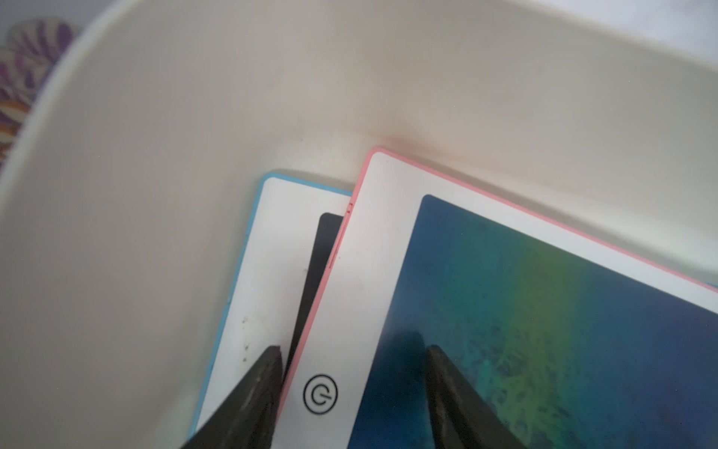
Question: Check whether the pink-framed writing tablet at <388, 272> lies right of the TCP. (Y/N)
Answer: Y

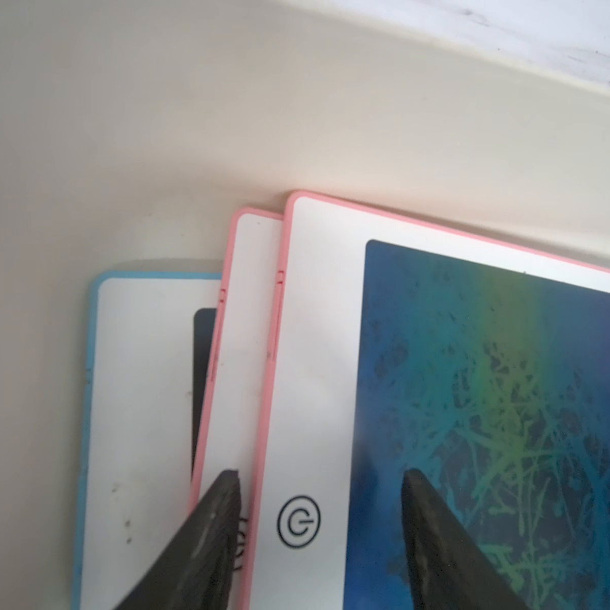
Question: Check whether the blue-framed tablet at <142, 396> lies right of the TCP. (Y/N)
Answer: N

